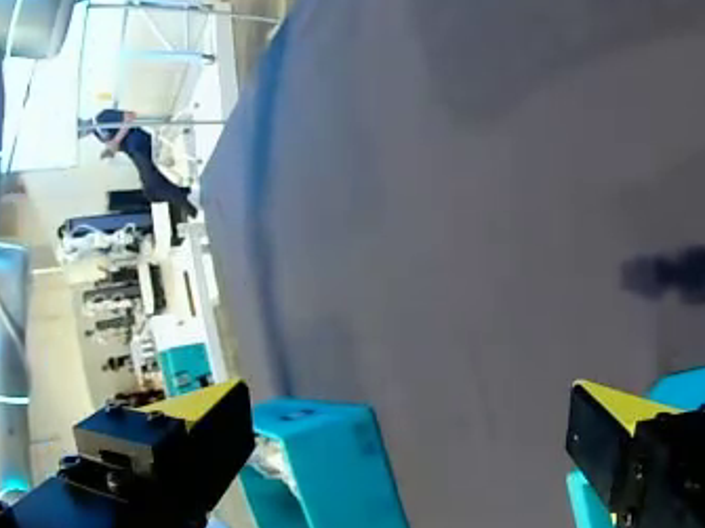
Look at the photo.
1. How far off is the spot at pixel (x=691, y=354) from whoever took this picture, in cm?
24.0 cm
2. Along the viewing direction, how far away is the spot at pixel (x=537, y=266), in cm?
34.7 cm
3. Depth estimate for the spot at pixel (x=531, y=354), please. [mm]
364 mm
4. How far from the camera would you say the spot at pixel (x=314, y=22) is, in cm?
60.6 cm
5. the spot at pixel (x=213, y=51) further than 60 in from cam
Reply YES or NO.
YES
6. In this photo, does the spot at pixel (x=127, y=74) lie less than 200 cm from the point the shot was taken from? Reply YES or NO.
NO
